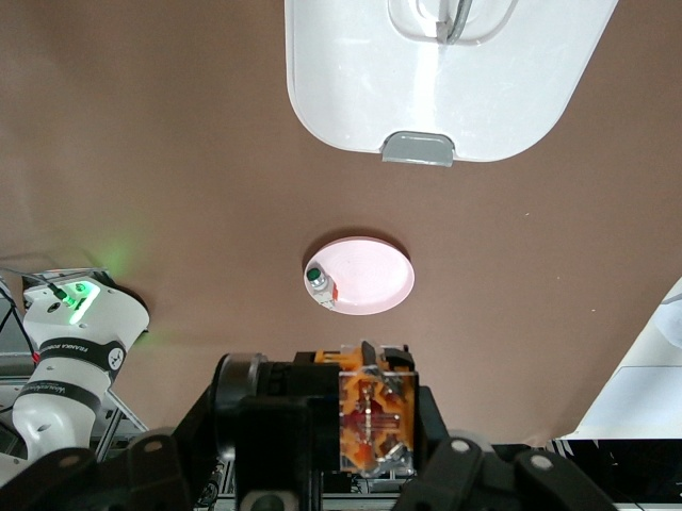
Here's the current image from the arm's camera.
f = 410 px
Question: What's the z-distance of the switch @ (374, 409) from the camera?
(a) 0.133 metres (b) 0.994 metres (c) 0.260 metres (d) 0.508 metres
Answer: a

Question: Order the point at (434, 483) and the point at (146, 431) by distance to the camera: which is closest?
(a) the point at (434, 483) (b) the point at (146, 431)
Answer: a

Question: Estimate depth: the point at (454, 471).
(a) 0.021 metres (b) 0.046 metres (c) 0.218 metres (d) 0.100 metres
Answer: d

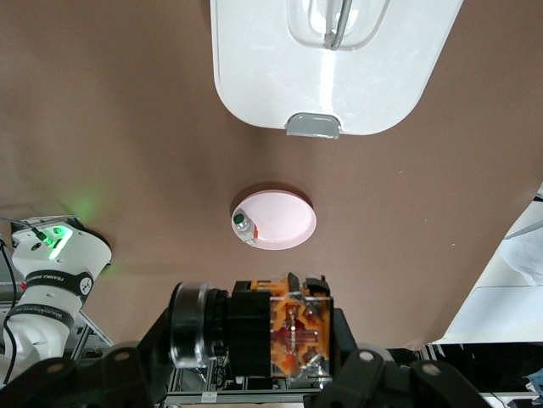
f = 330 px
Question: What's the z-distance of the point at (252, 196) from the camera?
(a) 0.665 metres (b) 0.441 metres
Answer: a

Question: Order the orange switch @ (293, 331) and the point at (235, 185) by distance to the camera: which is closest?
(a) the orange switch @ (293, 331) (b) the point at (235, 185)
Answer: a

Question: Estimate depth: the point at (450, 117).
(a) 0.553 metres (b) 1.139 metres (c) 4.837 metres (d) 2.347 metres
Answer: a

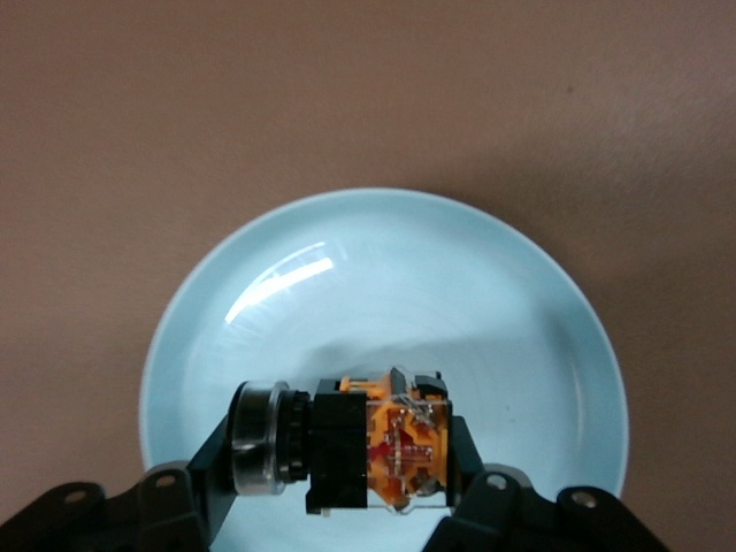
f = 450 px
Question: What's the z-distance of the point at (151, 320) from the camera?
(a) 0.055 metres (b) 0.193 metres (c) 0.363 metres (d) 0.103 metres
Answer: b

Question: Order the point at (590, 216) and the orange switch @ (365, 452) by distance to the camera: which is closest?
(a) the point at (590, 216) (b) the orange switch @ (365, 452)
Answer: b

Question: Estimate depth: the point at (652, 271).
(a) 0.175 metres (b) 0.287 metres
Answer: a

